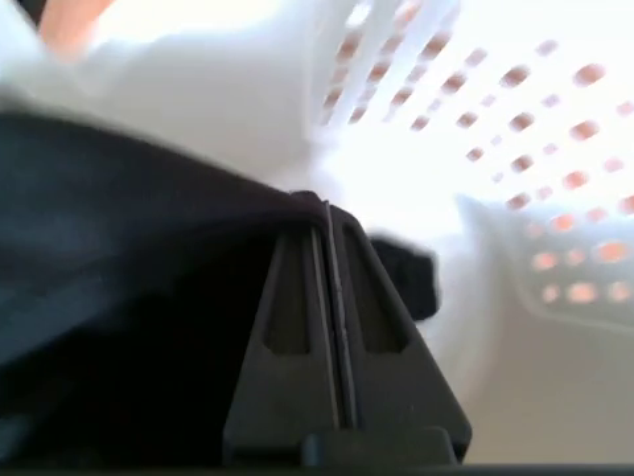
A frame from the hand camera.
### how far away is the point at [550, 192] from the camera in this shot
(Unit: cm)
Approximately 39.4 cm

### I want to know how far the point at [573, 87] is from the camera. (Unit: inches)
Approximately 12.5 in

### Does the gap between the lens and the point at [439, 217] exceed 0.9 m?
No

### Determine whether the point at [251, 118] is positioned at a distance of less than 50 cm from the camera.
Yes

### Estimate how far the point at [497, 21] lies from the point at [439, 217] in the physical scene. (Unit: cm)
Approximately 21.9 cm

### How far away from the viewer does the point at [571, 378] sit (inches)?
Approximately 14.3 in

